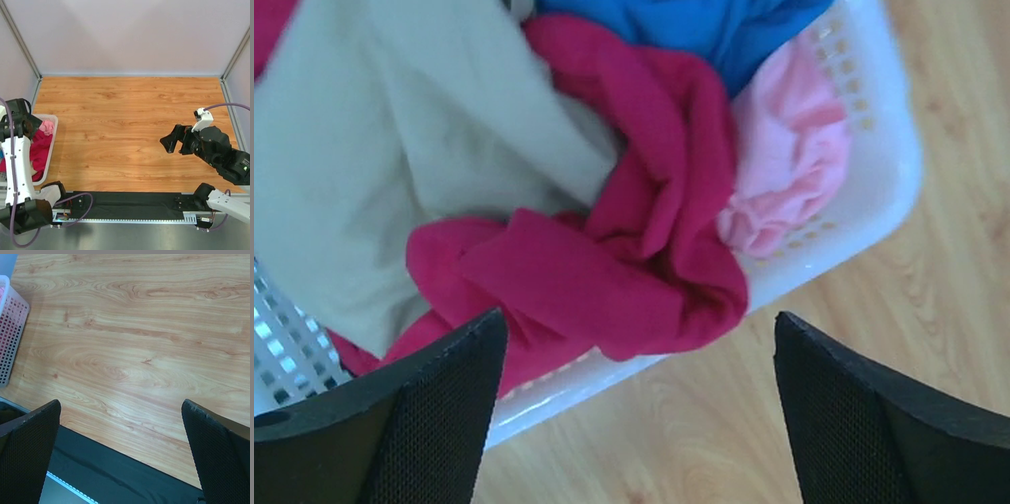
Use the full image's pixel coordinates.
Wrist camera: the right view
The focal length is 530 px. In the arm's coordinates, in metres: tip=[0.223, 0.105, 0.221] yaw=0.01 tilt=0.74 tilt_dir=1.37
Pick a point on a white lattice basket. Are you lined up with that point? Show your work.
White lattice basket: at (882, 164)
Going straight down, the gripper lands at: (611, 286)
Offset right in the picture: about 0.144 m
Offset up in the picture: about 0.052 m
Picture right, in the arm's axes = (cos(yaw), sin(yaw)) = (cos(0.01), sin(0.01)) = (1.000, 0.010)
Picture up, in the arm's axes = (-sin(yaw), cos(yaw)) = (-0.010, 1.000)
Move = offset right * picture right + offset up * picture up = 0.144 * (1.000, 0.010) + 0.052 * (-0.010, 1.000) = (0.143, 0.053) m
Target = tip + move = (0.223, 0.105) + (0.143, 0.053) = (0.366, 0.158) m
Length of the move = sqrt(0.143^2 + 0.053^2) = 0.153 m
Lined up (within 0.02 m)? 0.153 >= 0.02, so no
